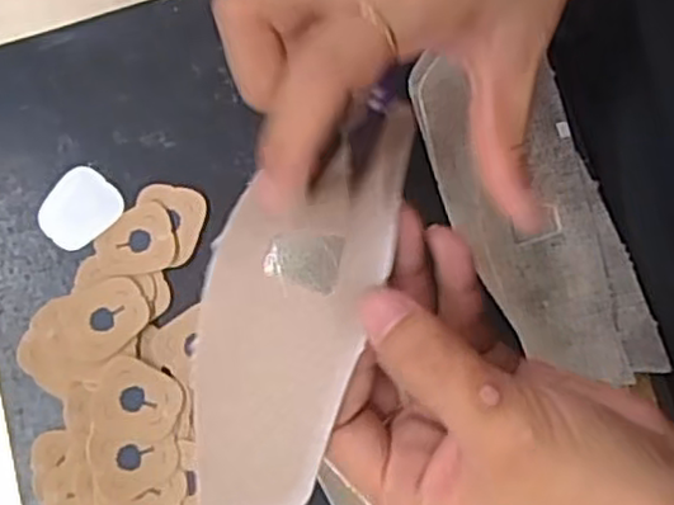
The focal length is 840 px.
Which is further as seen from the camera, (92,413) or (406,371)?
(92,413)

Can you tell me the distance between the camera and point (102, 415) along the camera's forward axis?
1.229 ft

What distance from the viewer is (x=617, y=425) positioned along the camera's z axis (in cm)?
24.5

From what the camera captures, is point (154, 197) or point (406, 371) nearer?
point (406, 371)

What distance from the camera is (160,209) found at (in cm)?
40.1

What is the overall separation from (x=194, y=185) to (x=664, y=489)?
25.0 cm

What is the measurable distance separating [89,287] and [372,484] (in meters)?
0.198

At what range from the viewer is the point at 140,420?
38.0 cm

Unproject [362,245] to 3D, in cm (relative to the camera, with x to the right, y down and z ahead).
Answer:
(0.7, -0.2, 25.4)

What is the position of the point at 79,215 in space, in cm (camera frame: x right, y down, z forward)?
(-12.6, -1.8, 40.1)

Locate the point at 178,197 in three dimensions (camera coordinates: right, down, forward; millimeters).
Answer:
(-78, -27, 403)

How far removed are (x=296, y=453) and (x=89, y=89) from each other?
0.238m

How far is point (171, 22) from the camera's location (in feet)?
1.362

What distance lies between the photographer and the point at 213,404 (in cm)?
26.1

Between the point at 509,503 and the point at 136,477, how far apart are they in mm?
201

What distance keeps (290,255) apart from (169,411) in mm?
162

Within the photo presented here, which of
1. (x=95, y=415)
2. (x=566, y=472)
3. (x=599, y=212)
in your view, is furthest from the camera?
(x=599, y=212)

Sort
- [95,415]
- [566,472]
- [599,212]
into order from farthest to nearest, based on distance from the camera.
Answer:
[599,212] > [95,415] > [566,472]

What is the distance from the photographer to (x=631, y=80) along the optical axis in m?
0.403

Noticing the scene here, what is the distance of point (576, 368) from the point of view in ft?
1.329

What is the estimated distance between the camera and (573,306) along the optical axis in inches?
15.98

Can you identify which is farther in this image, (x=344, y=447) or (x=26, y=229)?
(x=26, y=229)

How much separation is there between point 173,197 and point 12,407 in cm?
12.4
